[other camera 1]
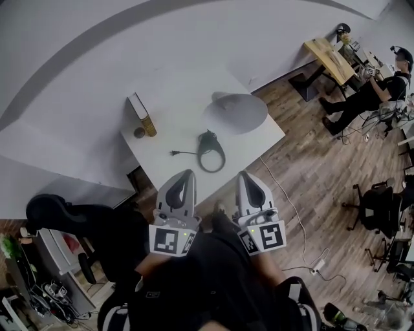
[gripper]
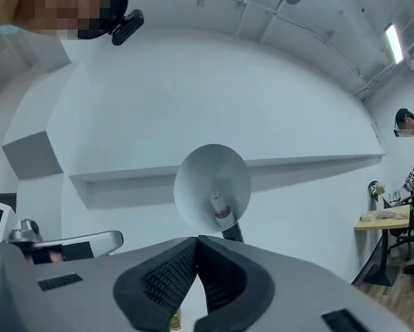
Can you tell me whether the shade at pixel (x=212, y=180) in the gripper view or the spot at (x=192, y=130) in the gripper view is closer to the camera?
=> The shade at pixel (x=212, y=180) in the gripper view
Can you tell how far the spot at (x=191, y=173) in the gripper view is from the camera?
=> 26.3 centimeters
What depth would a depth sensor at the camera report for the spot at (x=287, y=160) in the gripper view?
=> 77.3 centimeters
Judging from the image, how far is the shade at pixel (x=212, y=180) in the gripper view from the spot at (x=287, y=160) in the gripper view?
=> 71.7 centimeters
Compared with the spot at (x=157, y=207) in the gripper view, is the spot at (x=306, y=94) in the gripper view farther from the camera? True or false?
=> True
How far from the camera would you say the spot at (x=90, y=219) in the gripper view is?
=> 51.9 centimeters
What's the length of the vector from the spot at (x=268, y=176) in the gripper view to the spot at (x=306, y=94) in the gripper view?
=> 102.3 centimeters
